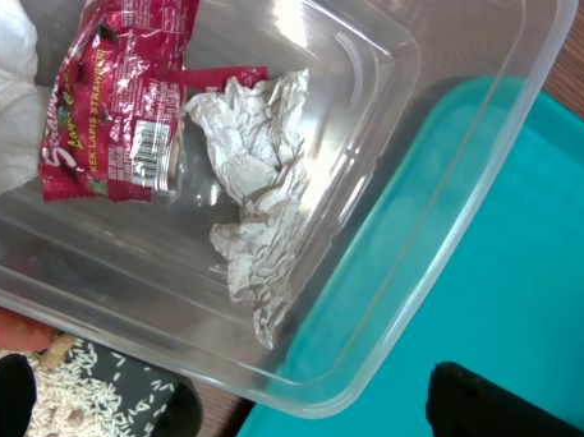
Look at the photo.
Q: left/right distance from the fingertips to the red wrapper located at [123, 104]
Give it in metres. Answer 'missing' if you can't see it.
A: Left: 0.052 m
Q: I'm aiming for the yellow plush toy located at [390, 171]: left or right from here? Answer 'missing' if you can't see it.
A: missing
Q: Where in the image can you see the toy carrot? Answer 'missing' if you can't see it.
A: missing
